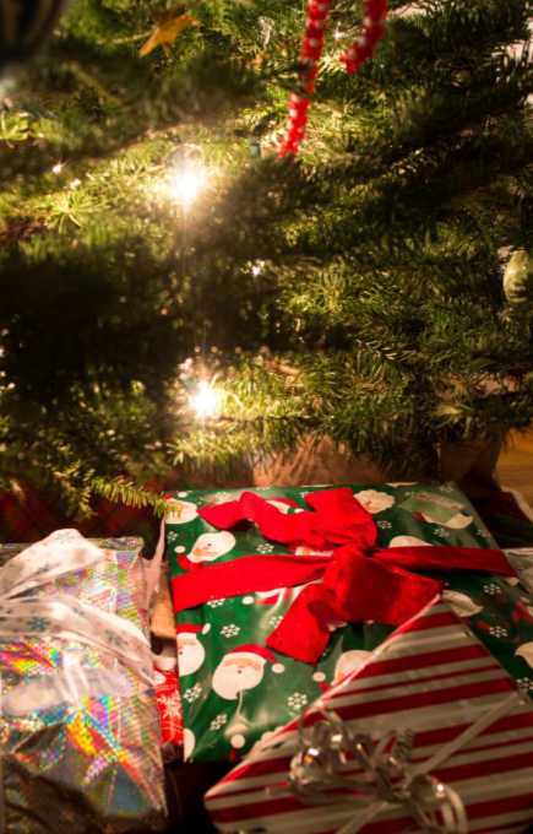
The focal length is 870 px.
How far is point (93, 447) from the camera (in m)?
0.934
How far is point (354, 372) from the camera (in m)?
1.208
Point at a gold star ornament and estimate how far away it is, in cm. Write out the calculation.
Location: (167, 28)
Edges: (141, 57), (184, 9)
Span in the image = √((184 − 141)² + (57 − 9)²) = 64 px
Real span ≈ 6.5 cm
Distance from the camera = focal length × real span / span in the image = 870 × 6.5 / 64 = 88.4 cm
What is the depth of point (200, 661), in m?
1.264
